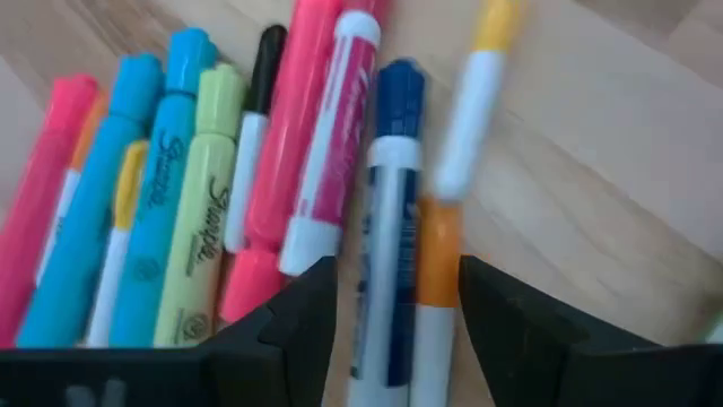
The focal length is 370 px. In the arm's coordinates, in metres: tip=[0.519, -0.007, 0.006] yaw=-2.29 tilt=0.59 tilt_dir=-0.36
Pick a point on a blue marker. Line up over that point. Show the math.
Blue marker: at (391, 215)
Going straight down, the gripper lands at: (399, 267)
Error right in the image ~ -0.002 m
Error up in the image ~ 0.016 m
Image right, in the arm's axes = (cos(yaw), sin(yaw)) = (cos(-2.29), sin(-2.29)) = (-0.659, -0.752)
Image up, in the arm's axes = (-sin(yaw), cos(yaw)) = (0.752, -0.659)
Move = error right * image right + error up * image up = -0.002 * (-0.659, -0.752) + 0.016 * (0.752, -0.659) = (0.013, -0.009) m
Goal = tip + move = (0.519, -0.007) + (0.013, -0.009) = (0.532, -0.016) m
Distance to move = sqrt(0.013**2 + (-0.009)**2) = 0.016 m
Lined up before the move (within 0.02 m)? 0.016 < 0.02, so yes
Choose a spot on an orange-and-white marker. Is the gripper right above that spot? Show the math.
Orange-and-white marker: at (451, 180)
Going straight down, the gripper lands at: (399, 267)
Error right in the image ~ 0.016 m
Error up in the image ~ 0.027 m
Image right, in the arm's axes = (cos(yaw), sin(yaw)) = (cos(-2.29), sin(-2.29)) = (-0.659, -0.752)
Image up, in the arm's axes = (-sin(yaw), cos(yaw)) = (0.752, -0.659)
Move = error right * image right + error up * image up = 0.016 * (-0.659, -0.752) + 0.027 * (0.752, -0.659) = (0.010, -0.030) m
Goal = tip + move = (0.519, -0.007) + (0.010, -0.030) = (0.529, -0.037) m
Distance to move = sqrt(0.010**2 + (-0.030)**2) = 0.032 m
Lined up (within 0.02 m)? 0.032 >= 0.02, so no
